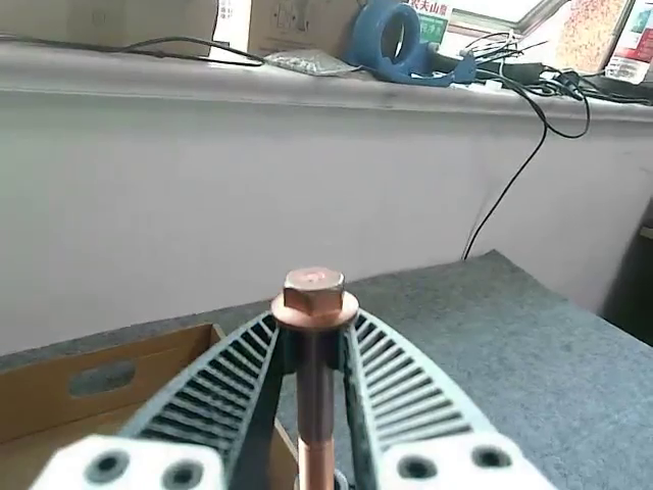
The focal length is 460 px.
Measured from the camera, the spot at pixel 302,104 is 44cm away.
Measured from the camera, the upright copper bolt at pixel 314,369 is 11cm away.
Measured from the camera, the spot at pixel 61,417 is 36cm away.
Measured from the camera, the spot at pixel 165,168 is 42cm away.
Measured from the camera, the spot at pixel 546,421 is 44cm away.
